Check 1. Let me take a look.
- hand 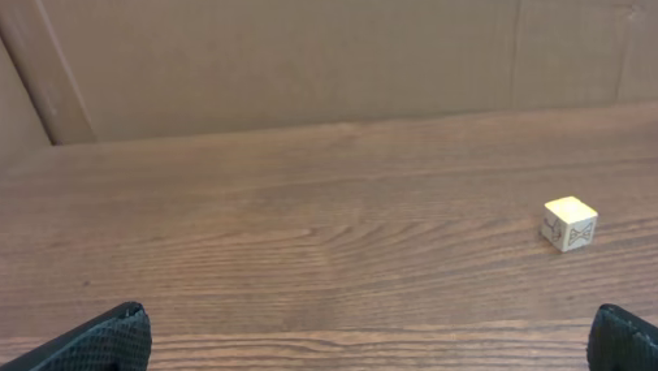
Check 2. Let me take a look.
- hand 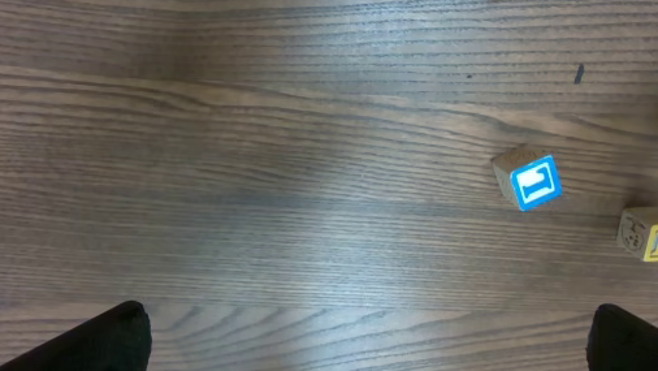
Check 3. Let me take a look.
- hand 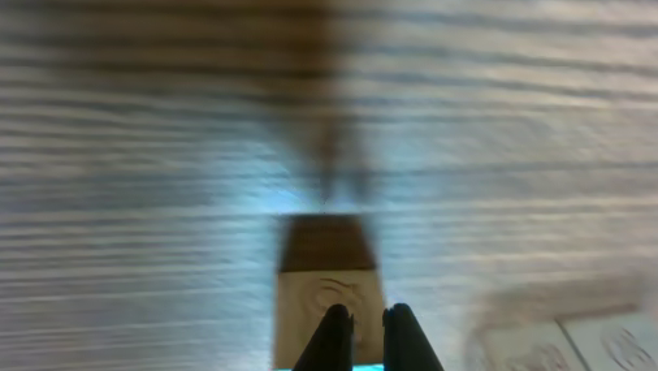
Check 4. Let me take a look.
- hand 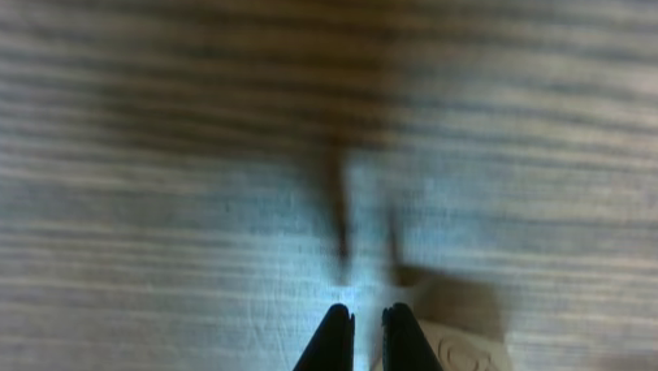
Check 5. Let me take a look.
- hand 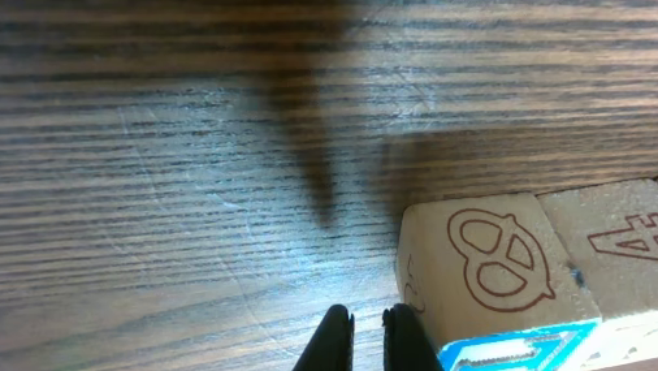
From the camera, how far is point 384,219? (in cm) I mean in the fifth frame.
9.2
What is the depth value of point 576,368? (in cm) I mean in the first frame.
24.3
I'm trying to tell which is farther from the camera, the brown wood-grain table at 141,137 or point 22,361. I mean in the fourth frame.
point 22,361
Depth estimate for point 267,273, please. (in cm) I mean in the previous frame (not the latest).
10.4
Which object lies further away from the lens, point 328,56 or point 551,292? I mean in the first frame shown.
point 328,56
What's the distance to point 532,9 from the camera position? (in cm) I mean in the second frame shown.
25.8
